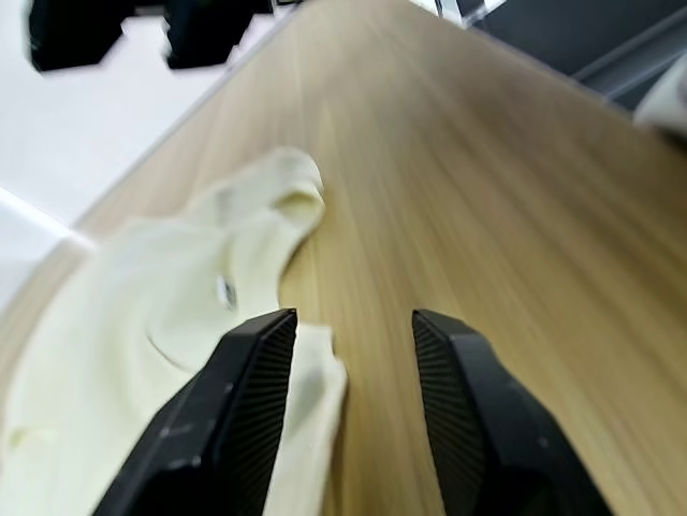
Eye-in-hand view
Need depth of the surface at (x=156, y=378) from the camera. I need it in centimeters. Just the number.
18
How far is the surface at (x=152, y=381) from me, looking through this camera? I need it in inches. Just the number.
7
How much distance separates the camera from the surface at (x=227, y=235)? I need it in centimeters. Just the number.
22
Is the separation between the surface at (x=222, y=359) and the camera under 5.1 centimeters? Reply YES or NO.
NO.
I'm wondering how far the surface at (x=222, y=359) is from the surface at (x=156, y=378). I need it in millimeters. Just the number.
141
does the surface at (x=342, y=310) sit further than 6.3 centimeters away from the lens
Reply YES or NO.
YES.
